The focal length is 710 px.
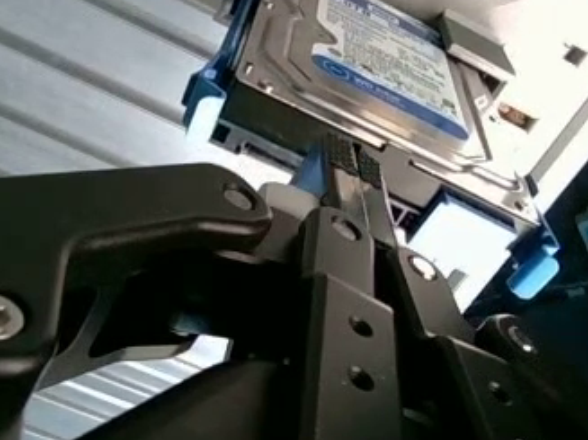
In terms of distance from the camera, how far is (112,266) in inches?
3.71

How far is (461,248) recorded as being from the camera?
0.21m

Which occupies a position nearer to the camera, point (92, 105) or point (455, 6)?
point (455, 6)

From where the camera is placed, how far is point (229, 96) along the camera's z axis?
194mm

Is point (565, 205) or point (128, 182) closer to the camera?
point (128, 182)

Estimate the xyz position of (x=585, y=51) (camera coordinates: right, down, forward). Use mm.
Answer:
(140, -81, 340)

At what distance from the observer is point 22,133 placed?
0.38 meters

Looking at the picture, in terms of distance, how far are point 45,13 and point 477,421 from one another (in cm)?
32.1

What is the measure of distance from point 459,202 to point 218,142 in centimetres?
7.2

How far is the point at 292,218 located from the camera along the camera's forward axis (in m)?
0.13

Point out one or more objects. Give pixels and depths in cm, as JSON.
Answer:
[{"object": "disk", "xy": [380, 65], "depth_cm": 25.0}]

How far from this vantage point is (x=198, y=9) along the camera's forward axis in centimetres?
34.1

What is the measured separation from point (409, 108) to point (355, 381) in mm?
156

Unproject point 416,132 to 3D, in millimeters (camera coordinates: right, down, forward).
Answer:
(37, -27, 218)

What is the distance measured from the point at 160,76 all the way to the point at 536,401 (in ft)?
0.95

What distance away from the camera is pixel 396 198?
0.689ft

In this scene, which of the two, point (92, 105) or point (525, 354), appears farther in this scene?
point (92, 105)

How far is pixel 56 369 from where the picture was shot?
0.299 ft
